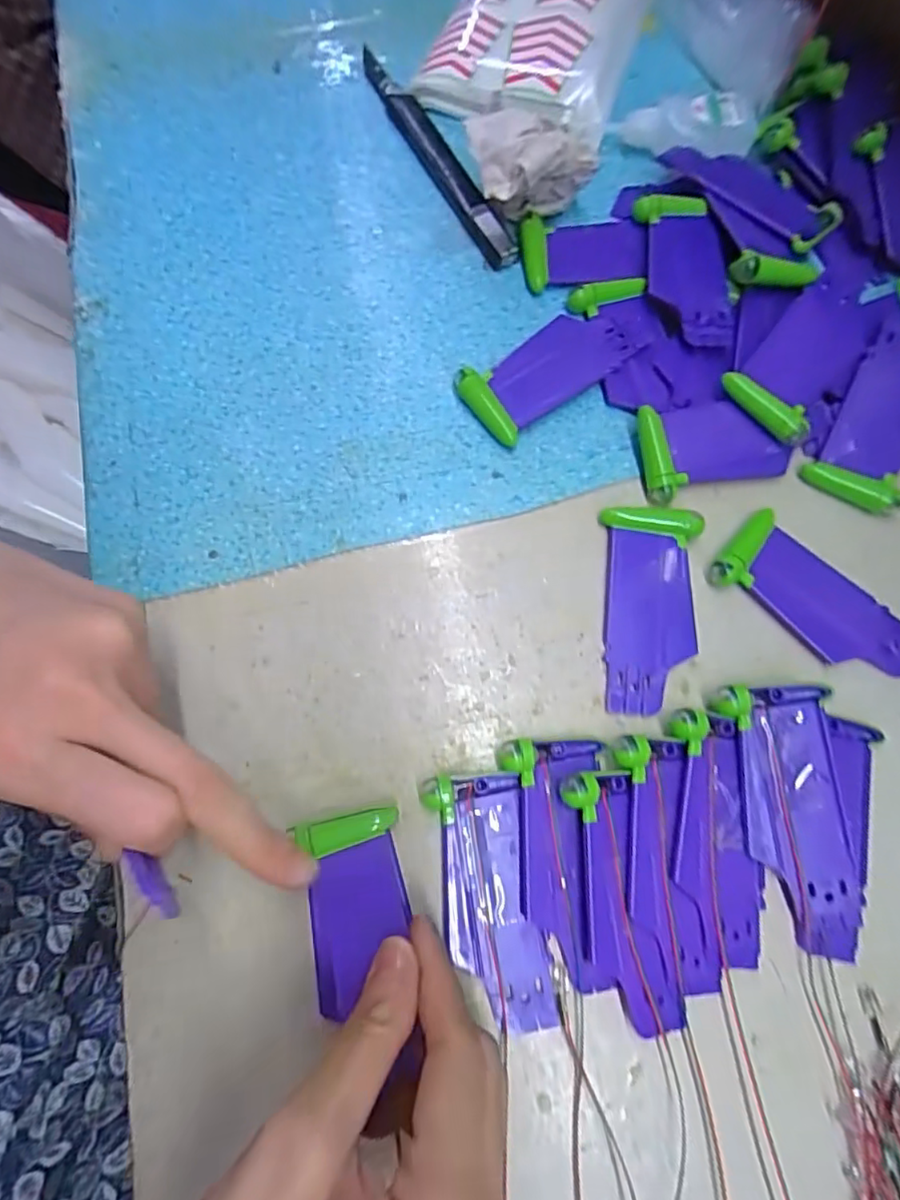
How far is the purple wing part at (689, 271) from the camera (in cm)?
29.0
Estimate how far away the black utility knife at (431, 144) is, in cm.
31.4
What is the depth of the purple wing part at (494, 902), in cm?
22.3
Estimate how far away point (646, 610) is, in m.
0.251
